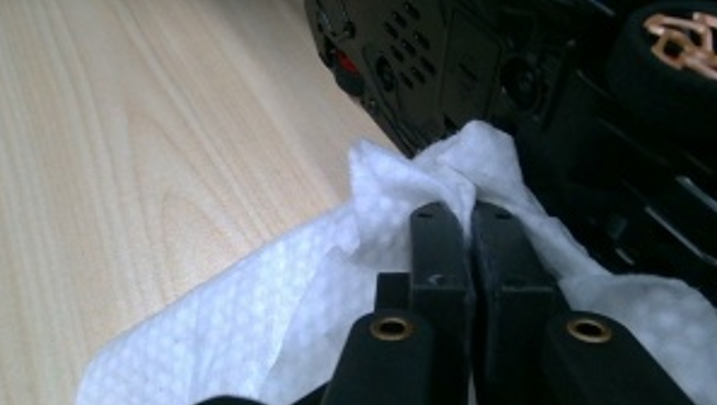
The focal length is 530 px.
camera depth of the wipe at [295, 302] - 10.0 cm.
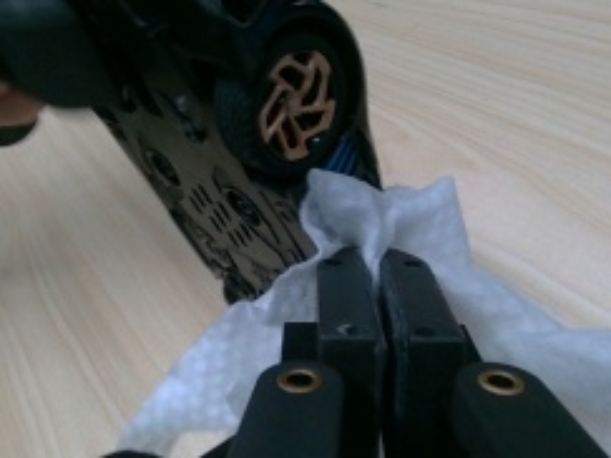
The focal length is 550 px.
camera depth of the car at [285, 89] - 10.4 cm.
